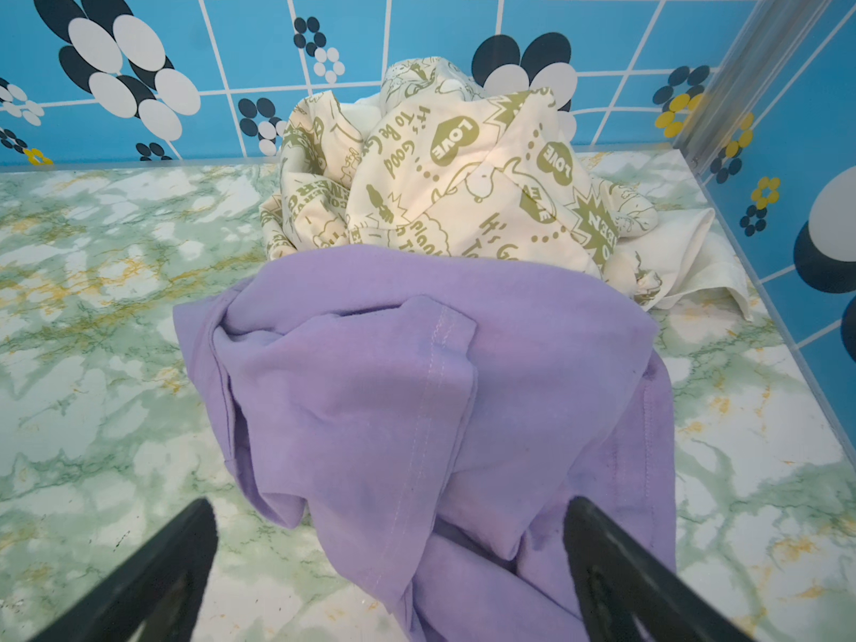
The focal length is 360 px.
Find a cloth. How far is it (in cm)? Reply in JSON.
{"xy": [425, 395], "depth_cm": 17.8}
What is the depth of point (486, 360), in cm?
18.9
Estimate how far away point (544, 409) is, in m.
0.20
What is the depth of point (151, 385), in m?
0.34
